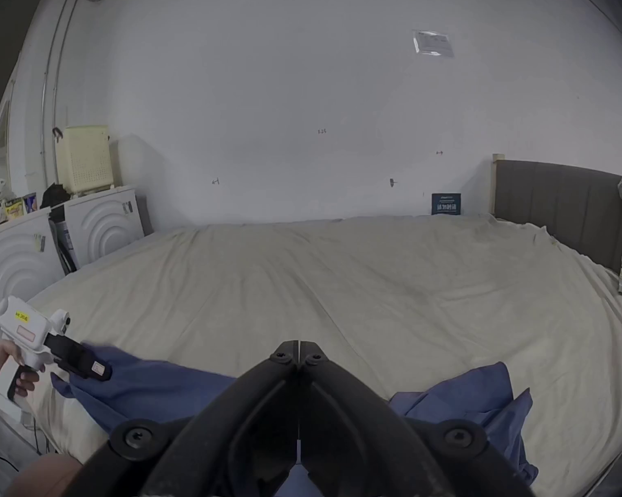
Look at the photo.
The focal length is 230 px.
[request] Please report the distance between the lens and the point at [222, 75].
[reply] 39.4 inches.
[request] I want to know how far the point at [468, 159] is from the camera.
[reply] 39.4 inches.
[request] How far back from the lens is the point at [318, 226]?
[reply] 41.1 inches.
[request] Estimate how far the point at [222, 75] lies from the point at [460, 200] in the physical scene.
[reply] 59.0 inches.
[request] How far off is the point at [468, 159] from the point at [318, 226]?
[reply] 35.3 inches.
